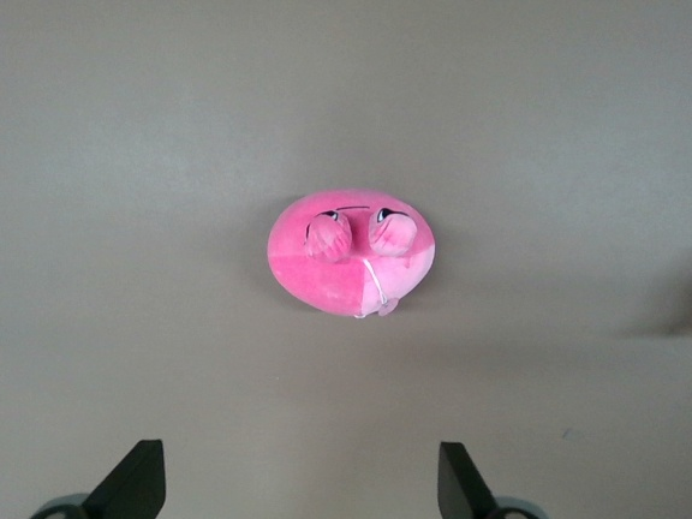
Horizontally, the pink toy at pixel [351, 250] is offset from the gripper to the right.
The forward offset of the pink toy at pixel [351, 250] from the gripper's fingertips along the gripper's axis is 31.7cm.
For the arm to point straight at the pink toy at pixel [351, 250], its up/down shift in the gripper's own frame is 7.8cm up.
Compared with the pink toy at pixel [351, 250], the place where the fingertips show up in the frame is lower.
